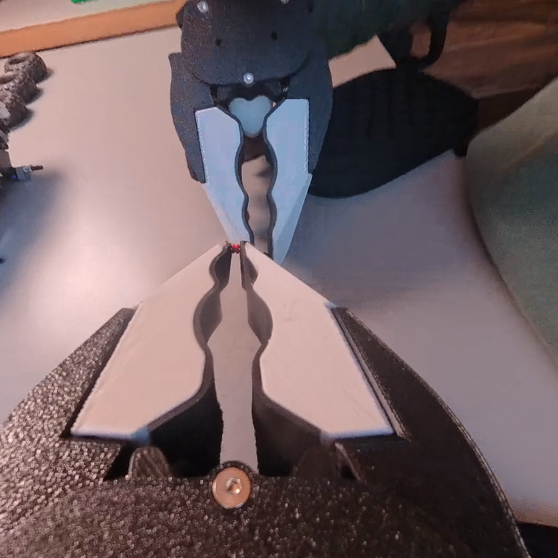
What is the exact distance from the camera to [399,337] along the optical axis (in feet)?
0.680

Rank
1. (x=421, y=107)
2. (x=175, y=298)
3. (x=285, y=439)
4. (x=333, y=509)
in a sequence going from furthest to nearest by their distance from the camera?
(x=421, y=107) → (x=175, y=298) → (x=285, y=439) → (x=333, y=509)

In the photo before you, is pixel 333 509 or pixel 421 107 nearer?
pixel 333 509

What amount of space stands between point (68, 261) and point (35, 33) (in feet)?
1.623

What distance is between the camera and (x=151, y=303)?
95mm

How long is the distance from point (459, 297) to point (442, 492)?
0.184m

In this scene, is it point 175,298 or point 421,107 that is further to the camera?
point 421,107

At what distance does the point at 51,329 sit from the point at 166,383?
0.662 feet

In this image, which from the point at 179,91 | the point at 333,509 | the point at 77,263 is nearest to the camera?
the point at 333,509

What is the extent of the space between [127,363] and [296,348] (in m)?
0.042

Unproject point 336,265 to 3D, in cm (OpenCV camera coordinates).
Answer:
(3.9, -0.8, 23.9)

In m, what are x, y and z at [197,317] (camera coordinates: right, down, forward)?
(-0.024, 0.011, 0.092)

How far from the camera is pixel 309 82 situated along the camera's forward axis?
0.188m

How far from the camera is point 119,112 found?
379 millimetres

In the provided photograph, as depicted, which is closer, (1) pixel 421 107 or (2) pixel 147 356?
(2) pixel 147 356

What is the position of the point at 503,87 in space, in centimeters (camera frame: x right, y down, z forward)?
(96.5, -83.1, 157.2)

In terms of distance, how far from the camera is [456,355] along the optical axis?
0.200m

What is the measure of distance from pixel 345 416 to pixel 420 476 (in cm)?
1.6

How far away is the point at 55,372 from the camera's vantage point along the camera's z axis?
0.070m

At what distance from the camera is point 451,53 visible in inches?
70.30

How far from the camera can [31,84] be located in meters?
0.406

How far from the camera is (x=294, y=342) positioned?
0.284ft

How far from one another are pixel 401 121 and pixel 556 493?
267 mm
